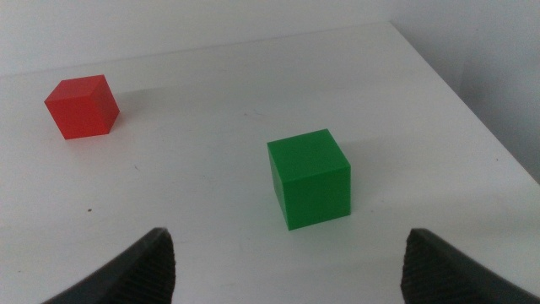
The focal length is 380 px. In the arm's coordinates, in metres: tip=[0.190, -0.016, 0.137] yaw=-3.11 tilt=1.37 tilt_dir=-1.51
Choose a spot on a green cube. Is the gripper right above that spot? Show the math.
Green cube: pixel (310, 178)
Going straight down, the gripper lands: below the image
Offset right in the image ≈ 0.012 m
Offset up in the image ≈ 0.133 m
Image right, in the arm's axes = (cos(yaw), sin(yaw)) = (cos(-3.11), sin(-3.11)) = (-1.000, -0.032)
Image up, in the arm's axes = (-sin(yaw), cos(yaw)) = (0.032, -1.000)
Move = offset right × image right + offset up × image up = 0.012 × (-1.000, -0.032) + 0.133 × (0.032, -1.000) = (-0.008, -0.133) m
New position = tip + move = (0.190, -0.016) + (-0.008, -0.133) = (0.182, -0.149) m
Length of the move = √((-0.008)² + (-0.133)²) = 0.133 m
Lined up (within 0.02 m)? 0.133 ≥ 0.02, so no
